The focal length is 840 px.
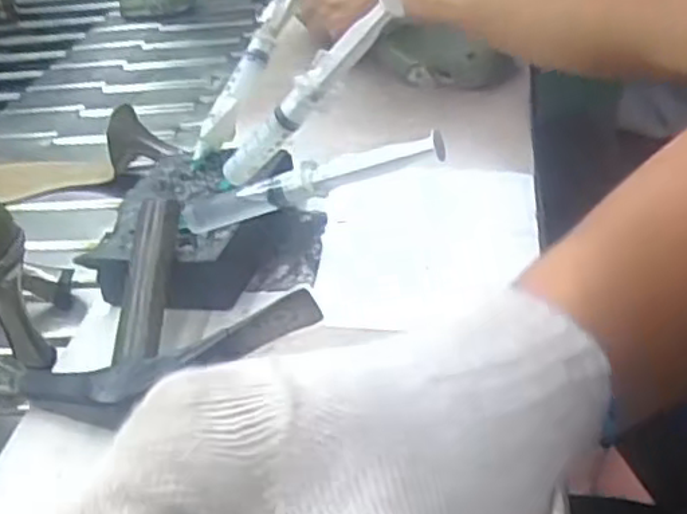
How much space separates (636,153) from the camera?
0.934 metres

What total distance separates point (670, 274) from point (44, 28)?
43.08 inches

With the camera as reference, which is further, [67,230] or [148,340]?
[67,230]

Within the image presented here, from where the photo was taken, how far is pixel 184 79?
3.057 feet

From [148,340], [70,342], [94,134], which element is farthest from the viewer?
[94,134]

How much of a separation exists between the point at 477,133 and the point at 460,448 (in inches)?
18.03

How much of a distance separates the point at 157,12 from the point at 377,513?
1084 millimetres

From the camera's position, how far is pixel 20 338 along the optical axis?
0.513 metres

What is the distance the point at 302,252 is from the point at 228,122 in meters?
0.107

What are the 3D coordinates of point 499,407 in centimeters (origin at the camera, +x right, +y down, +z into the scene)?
(3.6, 3.4, 19.0)

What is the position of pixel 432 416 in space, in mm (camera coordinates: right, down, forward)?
(20, 36, 184)

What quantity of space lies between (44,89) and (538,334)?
880 millimetres

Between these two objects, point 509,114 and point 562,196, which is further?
point 562,196

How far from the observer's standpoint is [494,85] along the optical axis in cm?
67.5

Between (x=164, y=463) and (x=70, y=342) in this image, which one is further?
(x=70, y=342)

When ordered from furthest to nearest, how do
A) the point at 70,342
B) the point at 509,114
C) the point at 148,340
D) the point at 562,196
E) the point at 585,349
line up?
the point at 562,196 > the point at 509,114 > the point at 70,342 > the point at 148,340 > the point at 585,349

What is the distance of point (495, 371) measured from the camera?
0.646ft

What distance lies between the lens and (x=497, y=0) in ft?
1.876

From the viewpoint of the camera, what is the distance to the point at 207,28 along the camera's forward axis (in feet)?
3.601

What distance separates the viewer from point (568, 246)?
275mm

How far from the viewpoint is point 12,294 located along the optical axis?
49.6 centimetres

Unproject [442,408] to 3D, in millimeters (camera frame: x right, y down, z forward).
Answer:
(22, 34, 186)

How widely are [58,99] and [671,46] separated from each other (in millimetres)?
672
